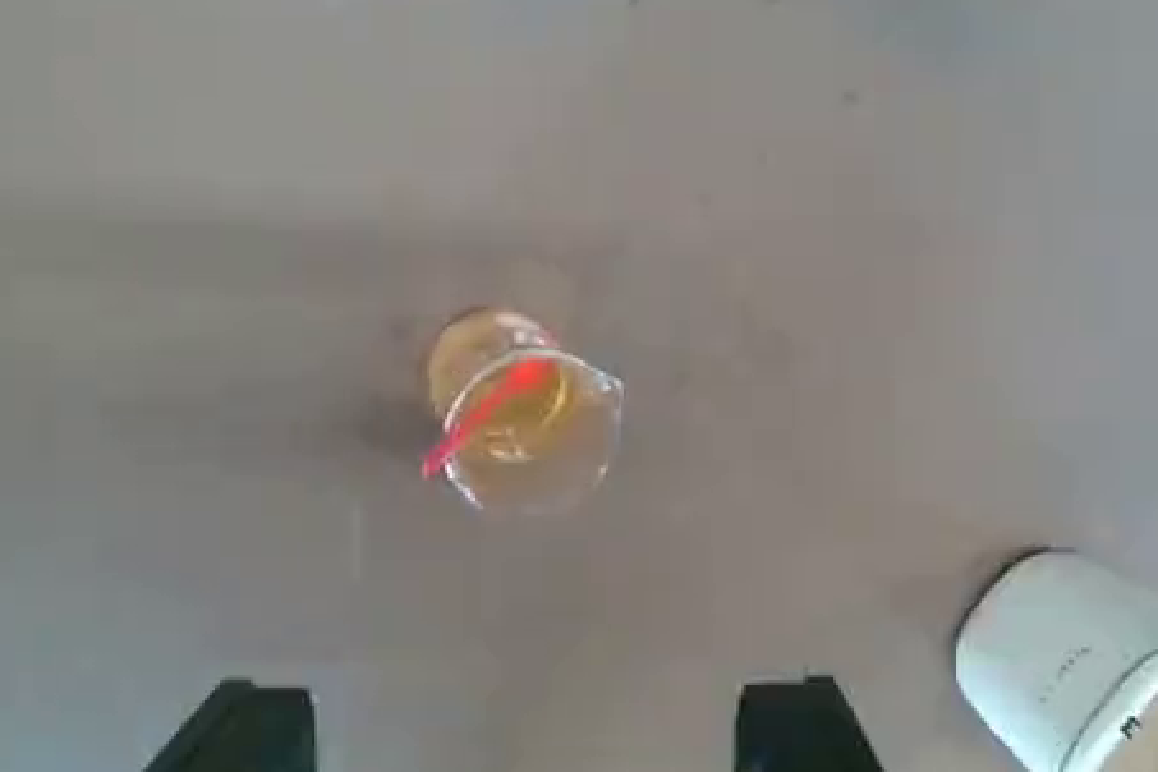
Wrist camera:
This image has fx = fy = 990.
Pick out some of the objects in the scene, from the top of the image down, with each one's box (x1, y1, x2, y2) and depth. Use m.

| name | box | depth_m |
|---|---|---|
| clear glass beaker | [427, 307, 624, 514] | 0.479 |
| red stirring stick | [422, 358, 552, 478] | 0.471 |

